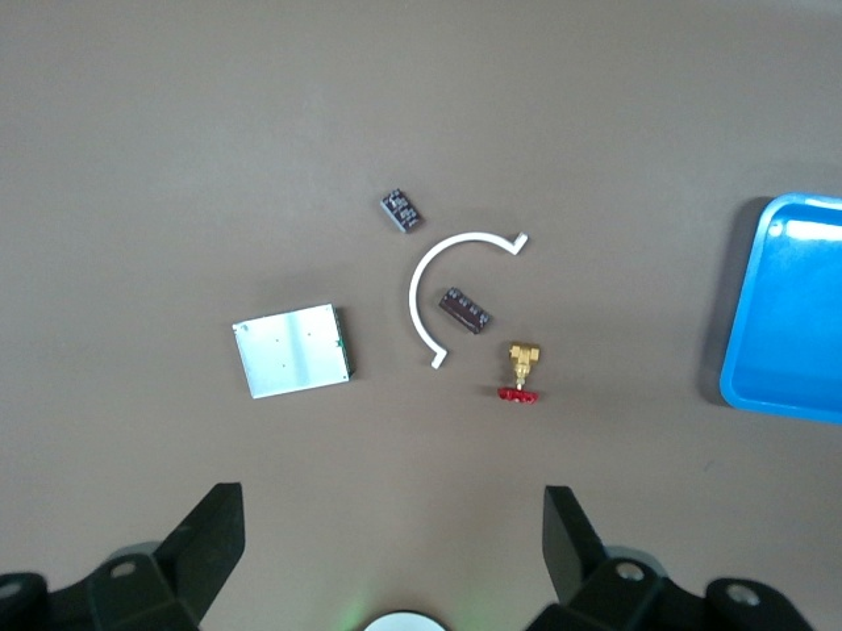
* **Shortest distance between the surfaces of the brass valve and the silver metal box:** 20.0 centimetres
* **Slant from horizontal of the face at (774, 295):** 0 deg
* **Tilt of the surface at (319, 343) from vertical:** 90 deg
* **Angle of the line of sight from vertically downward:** 9 deg
